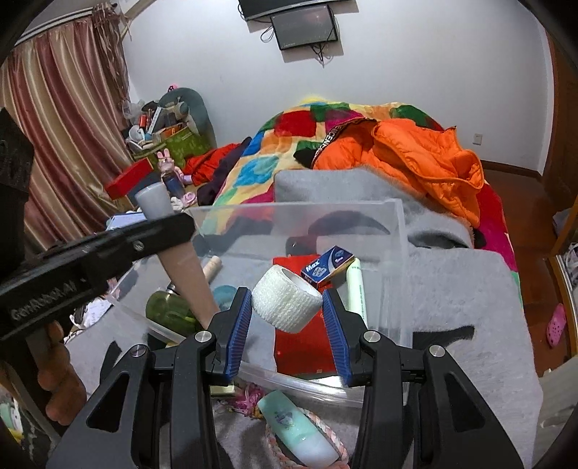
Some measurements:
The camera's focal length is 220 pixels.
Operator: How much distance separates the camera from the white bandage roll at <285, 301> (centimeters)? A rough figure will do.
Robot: I'd estimate 11 centimeters.
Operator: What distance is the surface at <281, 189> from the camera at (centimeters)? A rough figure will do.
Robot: The surface at <281, 189> sits about 38 centimeters away.
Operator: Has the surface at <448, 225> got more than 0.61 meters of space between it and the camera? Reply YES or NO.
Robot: NO
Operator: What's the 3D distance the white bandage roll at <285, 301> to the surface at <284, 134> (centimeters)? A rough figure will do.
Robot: ~72 centimeters
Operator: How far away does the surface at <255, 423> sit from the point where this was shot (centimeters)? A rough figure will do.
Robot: Around 13 centimeters.
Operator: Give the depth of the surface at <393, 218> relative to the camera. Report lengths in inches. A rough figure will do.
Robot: That's 7 inches.
